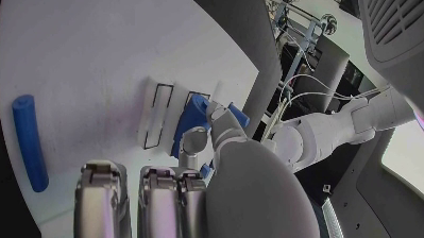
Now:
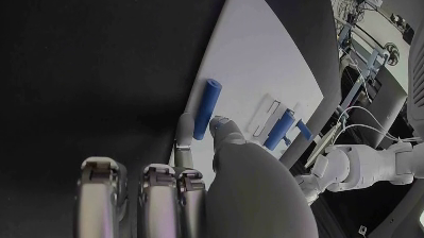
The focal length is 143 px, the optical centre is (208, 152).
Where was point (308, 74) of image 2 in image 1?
[226, 40]
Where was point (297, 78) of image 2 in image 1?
[204, 45]
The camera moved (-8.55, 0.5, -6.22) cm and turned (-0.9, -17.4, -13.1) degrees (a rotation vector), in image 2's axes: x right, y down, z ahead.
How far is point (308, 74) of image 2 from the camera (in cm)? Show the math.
Same point in image 1: (226, 40)
Lens distortion: too large to triangulate
Estimated depth ~ 21.1 cm
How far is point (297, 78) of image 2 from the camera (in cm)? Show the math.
Same point in image 1: (204, 45)
Lens distortion: too large to triangulate
Estimated depth ~ 19.7 cm
